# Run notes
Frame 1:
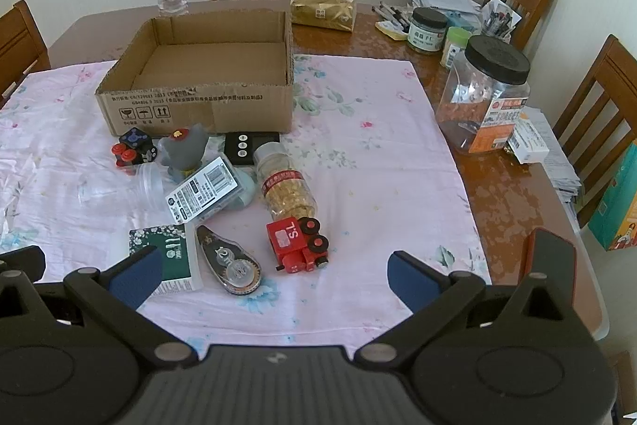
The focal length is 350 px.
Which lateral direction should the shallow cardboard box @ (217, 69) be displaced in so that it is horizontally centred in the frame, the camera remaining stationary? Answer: right
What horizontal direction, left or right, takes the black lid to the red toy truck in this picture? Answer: left
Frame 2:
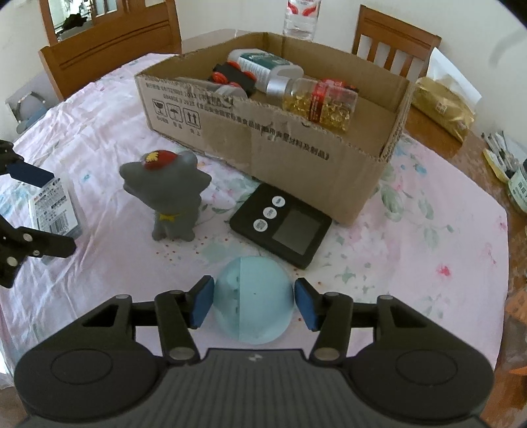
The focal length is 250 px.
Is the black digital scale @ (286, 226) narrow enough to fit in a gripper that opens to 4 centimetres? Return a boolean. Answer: false
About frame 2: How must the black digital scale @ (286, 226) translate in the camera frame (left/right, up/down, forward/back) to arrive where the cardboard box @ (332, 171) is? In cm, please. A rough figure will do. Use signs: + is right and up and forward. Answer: [+3, +4, -3]
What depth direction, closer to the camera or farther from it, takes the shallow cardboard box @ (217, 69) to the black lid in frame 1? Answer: closer
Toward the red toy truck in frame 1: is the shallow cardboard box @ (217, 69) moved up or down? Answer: down
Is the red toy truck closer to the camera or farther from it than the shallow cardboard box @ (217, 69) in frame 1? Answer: closer
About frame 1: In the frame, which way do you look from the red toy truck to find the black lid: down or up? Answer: up
